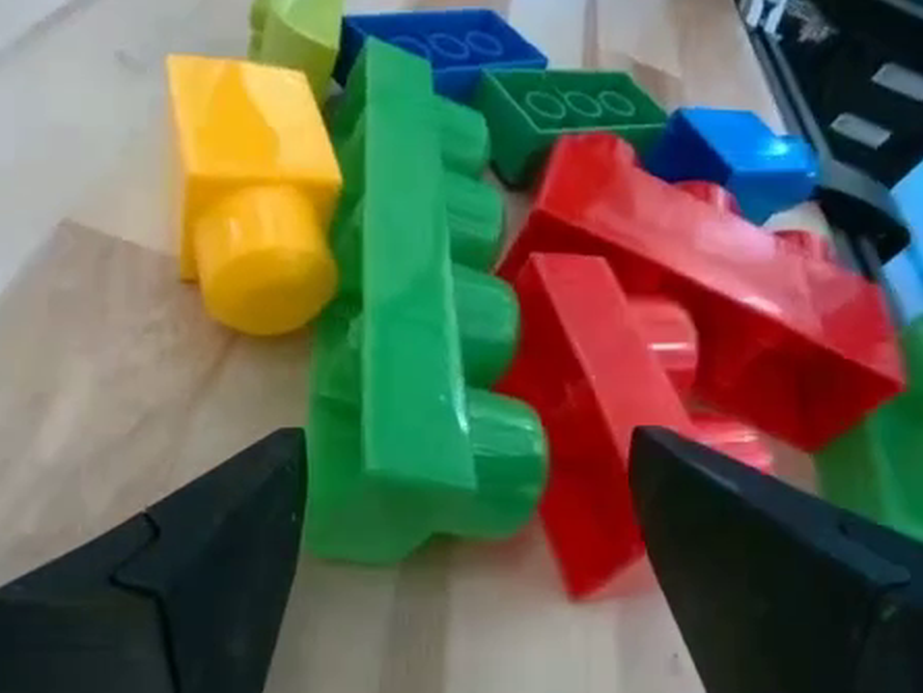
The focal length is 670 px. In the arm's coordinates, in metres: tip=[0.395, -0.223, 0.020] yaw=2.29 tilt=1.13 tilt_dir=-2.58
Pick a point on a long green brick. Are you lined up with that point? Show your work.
Long green brick: pixel (413, 345)
Spot straight below the gripper: (479, 457)
Gap right in the picture ~ -0.013 m
Gap up in the picture ~ 0.014 m
Picture right, in the arm's axes = (cos(yaw), sin(yaw)) = (cos(2.29), sin(2.29)) = (-0.659, 0.752)
Picture up, in the arm's axes = (-sin(yaw), cos(yaw)) = (-0.752, -0.659)
Move = gap right * picture right + gap up * picture up = -0.013 * (-0.659, 0.752) + 0.014 * (-0.752, -0.659) = (-0.002, -0.019) m
Target = tip + move = (0.395, -0.223) + (-0.002, -0.019) = (0.393, -0.242) m
Distance to move = sqrt((-0.002)**2 + (-0.019)**2) = 0.019 m
Lined up (within 0.02 m)? 0.019 < 0.02, so yes
